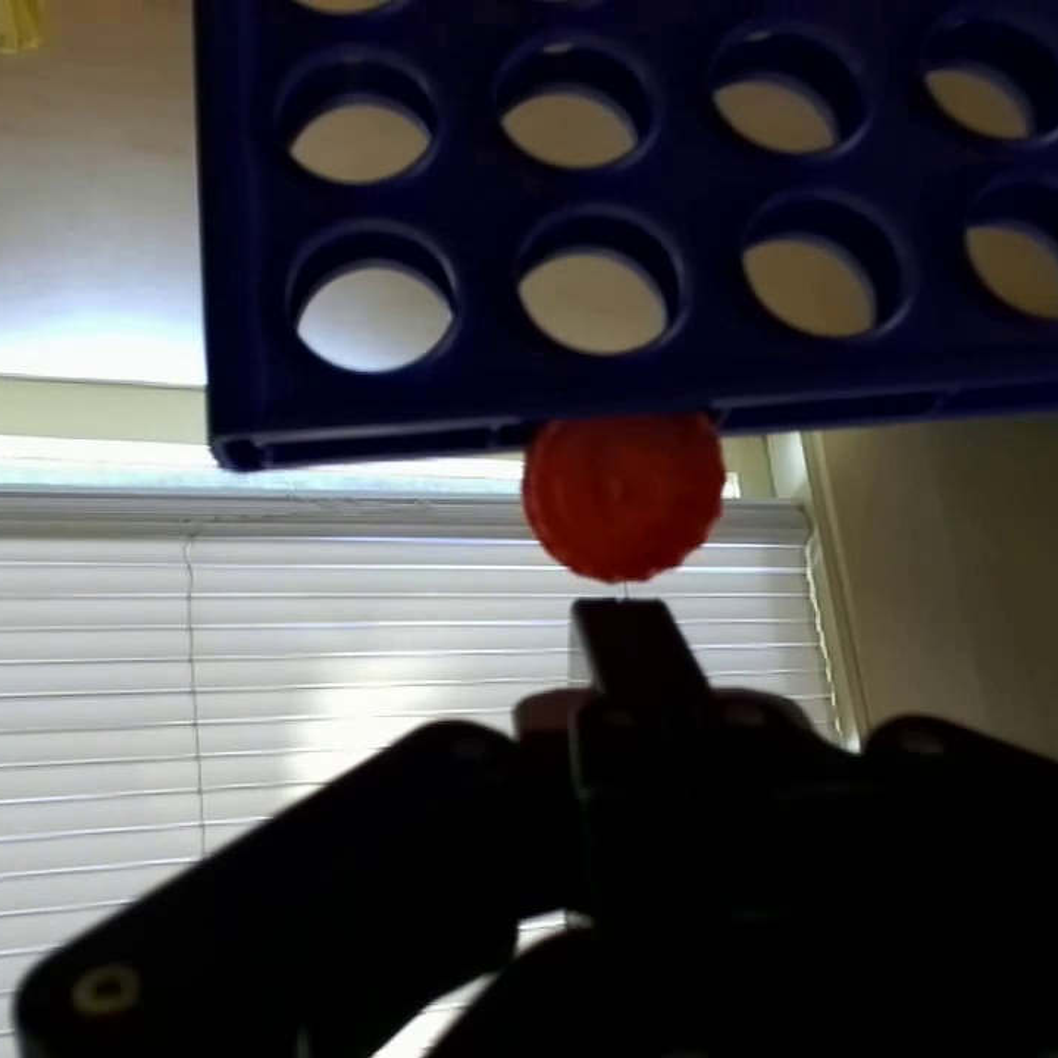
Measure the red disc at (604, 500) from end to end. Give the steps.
True span ≈ 2.9 cm
Opposite edges: (523, 504), (720, 495)
Apparent span = sqrt((720 - 523)^2 + (504 - 495)^2) = 197 px
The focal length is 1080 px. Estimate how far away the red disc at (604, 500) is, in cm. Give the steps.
Depth = focal length * true span / apparent span = 1080 * 2.9 / 197 = 15.9 cm
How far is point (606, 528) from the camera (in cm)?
15.9
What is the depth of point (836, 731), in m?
0.80
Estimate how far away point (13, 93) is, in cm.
43.8
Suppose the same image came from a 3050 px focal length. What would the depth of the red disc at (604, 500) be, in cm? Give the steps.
Depth = focal length * true span / apparent span = 3050 * 2.9 / 197 = 44.9 cm
